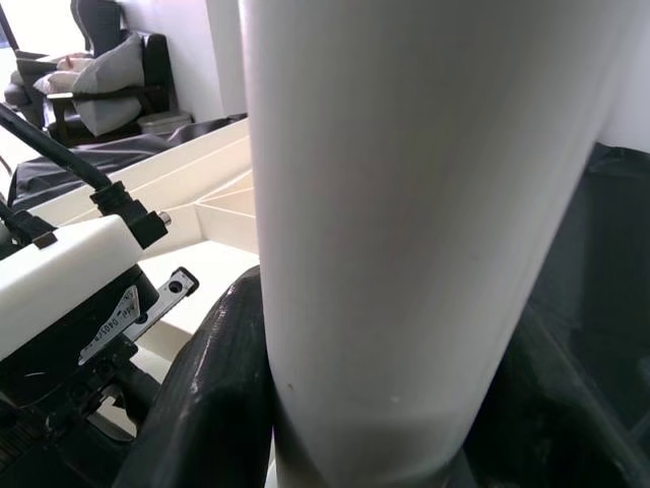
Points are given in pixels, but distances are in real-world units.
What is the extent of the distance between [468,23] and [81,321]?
11.3cm

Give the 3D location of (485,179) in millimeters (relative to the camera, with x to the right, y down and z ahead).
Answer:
(20, -7, 50)

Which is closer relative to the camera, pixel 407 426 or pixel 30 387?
pixel 407 426

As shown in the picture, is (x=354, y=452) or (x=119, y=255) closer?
(x=354, y=452)

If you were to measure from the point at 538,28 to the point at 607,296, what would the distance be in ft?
1.036

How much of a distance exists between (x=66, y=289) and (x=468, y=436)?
0.323ft

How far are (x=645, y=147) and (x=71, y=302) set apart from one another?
62.1cm

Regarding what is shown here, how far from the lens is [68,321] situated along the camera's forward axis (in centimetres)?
10.6

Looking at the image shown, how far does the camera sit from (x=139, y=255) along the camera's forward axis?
0.403ft

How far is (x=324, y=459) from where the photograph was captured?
0.061 m

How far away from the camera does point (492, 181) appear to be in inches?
2.00

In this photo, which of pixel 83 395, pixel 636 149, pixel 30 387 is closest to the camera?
pixel 30 387

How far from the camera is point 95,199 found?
0.137 meters

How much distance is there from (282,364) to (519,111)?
0.045 m

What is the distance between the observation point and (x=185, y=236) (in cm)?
36.7

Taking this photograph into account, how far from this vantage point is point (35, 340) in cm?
10.1

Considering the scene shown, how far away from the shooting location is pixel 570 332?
26.2 cm

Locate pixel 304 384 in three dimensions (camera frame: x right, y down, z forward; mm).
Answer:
(-3, 21, 58)

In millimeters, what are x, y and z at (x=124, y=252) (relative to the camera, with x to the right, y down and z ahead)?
(-57, 4, 118)

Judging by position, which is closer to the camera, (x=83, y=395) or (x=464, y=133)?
(x=464, y=133)

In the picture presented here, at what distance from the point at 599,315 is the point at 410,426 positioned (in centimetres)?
28.0

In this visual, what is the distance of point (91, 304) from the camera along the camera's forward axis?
4.34 inches

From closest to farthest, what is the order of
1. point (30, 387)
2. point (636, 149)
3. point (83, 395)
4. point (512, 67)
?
point (512, 67), point (30, 387), point (83, 395), point (636, 149)
